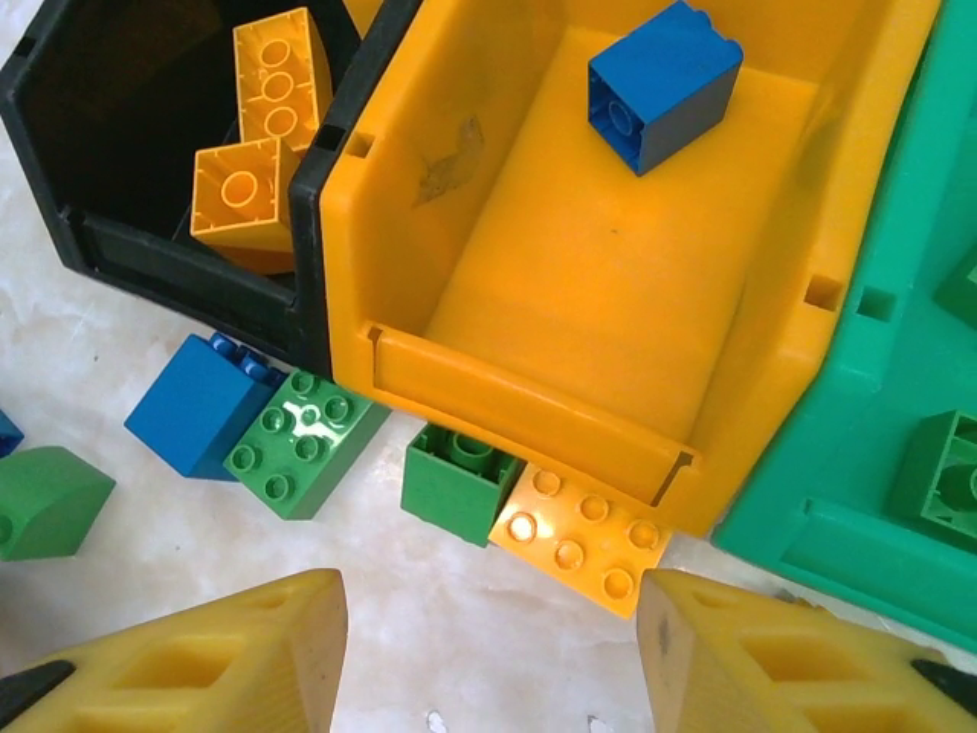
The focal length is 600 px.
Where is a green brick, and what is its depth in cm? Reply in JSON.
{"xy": [299, 446], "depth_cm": 19.9}
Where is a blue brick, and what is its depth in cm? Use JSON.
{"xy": [660, 87], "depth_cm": 19.1}
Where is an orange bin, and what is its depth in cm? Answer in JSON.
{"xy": [602, 321], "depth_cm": 20.9}
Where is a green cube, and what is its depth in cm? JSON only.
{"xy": [460, 480], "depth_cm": 17.9}
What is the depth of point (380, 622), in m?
0.20
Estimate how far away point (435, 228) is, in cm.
19.4
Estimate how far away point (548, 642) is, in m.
0.19
